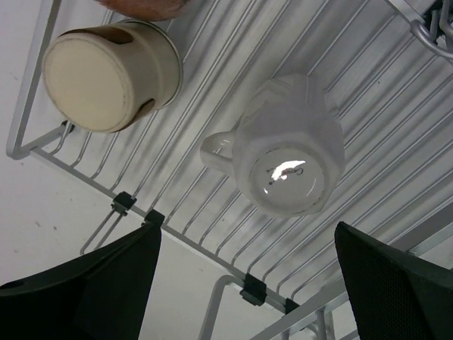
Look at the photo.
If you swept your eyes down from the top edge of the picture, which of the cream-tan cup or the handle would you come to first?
The cream-tan cup
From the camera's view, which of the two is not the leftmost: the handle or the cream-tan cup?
The handle
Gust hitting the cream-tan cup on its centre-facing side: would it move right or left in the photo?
Left
